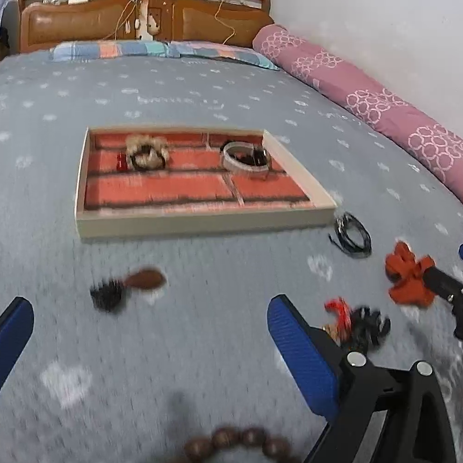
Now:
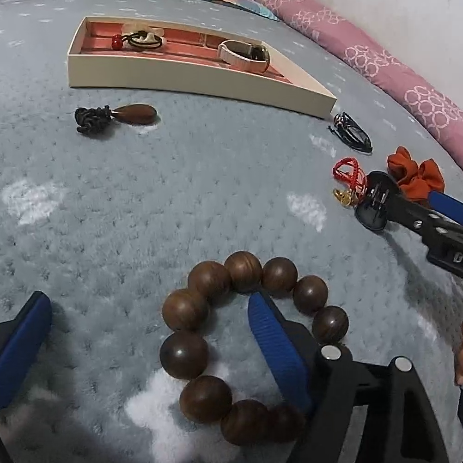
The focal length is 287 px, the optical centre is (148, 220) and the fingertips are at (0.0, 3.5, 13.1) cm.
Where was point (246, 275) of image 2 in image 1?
[225, 442]
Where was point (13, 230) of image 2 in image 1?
[58, 412]
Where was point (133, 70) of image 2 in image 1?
[138, 225]
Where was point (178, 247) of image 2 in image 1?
[180, 419]
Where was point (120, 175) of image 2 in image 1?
[134, 357]
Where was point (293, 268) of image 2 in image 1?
[262, 432]
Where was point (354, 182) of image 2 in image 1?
[341, 322]
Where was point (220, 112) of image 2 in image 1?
[221, 258]
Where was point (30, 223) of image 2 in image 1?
[69, 406]
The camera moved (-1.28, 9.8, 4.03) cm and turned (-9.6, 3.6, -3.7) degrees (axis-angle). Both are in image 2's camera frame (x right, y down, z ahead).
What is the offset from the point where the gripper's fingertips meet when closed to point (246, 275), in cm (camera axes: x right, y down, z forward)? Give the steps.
In image 1: (225, 442)
Lens distortion: too large to triangulate
Depth by eye ~ 12.4 cm
Right of the camera ~ 4.4 cm
Down from the camera ~ 2.5 cm
Offset = (right, down, depth) - fingertips = (4.4, 2.5, 12.4) - (0.0, 3.5, 13.1) = (4.4, -1.0, -0.7) cm
Between the fingers? maybe
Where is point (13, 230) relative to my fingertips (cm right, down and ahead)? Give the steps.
In image 1: (58, 412)
Lens distortion: too large to triangulate
Depth by eye ~ 13.8 cm
Right of the camera ~ -7.1 cm
Down from the camera ~ 0.6 cm
Offset = (right, down, depth) - fingertips = (-7.1, 0.6, 13.8) - (0.0, 3.5, 13.1) = (-7.1, -2.9, 0.7) cm
Between the fingers? no
